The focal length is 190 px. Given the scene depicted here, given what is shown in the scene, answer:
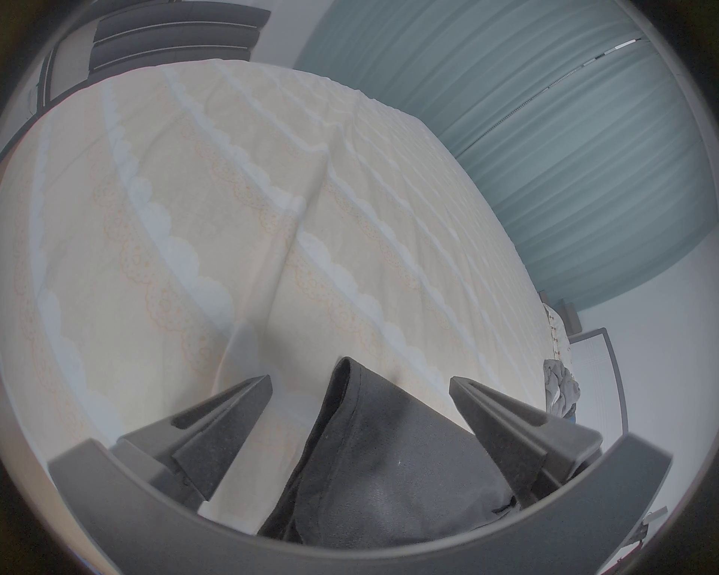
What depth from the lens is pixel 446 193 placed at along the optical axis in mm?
387

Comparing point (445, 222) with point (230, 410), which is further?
point (445, 222)

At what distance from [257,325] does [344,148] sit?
22.5cm

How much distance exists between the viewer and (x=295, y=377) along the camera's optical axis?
92mm

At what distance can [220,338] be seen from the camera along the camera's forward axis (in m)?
0.077

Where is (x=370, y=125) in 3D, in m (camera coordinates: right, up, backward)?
(0.024, 0.315, -0.307)

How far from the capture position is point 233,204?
0.103 m

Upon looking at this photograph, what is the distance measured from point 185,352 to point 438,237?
28.4 centimetres

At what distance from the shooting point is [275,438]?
7.4cm

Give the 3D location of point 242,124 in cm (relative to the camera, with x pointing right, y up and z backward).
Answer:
(-11.0, 15.5, -13.1)

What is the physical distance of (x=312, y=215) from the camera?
13.7 cm

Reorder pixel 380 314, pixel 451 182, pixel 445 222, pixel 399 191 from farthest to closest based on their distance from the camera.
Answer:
pixel 451 182, pixel 445 222, pixel 399 191, pixel 380 314

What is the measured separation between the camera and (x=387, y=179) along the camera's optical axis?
235 mm

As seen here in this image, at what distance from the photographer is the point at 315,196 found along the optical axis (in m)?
0.146

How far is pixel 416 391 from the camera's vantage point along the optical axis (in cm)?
13.6

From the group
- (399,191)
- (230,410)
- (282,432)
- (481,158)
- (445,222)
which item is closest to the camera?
(230,410)

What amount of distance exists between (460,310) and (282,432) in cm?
21.9

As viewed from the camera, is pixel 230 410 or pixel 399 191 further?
pixel 399 191

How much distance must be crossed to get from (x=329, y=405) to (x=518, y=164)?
63.15 inches

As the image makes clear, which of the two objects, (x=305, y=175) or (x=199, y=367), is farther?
(x=305, y=175)

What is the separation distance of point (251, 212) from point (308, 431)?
0.434 feet

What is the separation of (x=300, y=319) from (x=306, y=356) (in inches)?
0.81

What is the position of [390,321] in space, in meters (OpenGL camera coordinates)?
(0.024, -0.026, -0.145)
